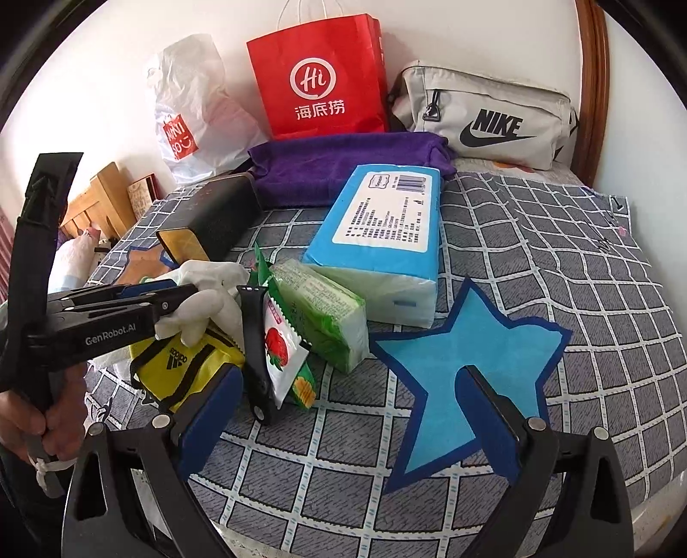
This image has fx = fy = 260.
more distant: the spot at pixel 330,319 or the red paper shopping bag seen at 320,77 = the red paper shopping bag seen at 320,77
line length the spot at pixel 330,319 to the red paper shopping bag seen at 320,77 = 17.4in
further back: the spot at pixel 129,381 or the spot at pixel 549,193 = the spot at pixel 549,193
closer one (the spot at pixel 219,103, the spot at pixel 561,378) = the spot at pixel 561,378
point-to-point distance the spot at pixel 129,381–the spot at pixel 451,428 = 10.8in
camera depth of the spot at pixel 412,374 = 6.4in
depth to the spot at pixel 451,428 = 5.3in
